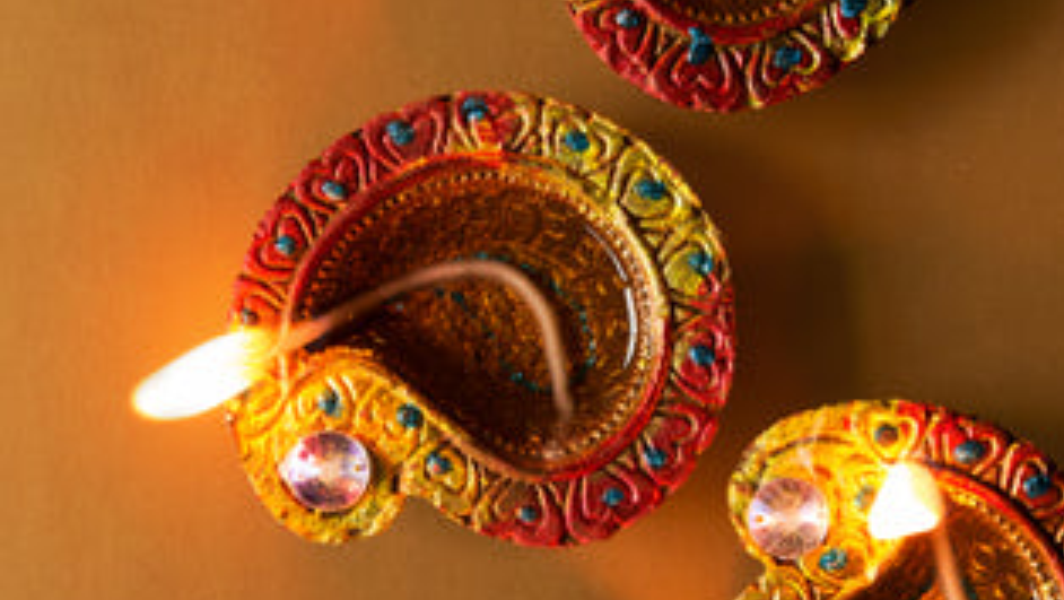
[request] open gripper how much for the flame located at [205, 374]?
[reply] The span of the flame located at [205, 374] from edge to edge is 0.9 centimeters.
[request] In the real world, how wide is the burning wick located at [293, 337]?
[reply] To fit around the burning wick located at [293, 337], the fingers should spread 0.3 centimeters.
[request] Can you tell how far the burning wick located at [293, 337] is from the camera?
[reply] Relative to the camera, the burning wick located at [293, 337] sits at a depth of 43.9 centimeters.
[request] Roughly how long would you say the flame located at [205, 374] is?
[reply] At full length, the flame located at [205, 374] measures close to 2.2 centimeters.
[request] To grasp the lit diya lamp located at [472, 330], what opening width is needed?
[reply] To fit around the lit diya lamp located at [472, 330], the fingers should spread 6.6 centimeters.
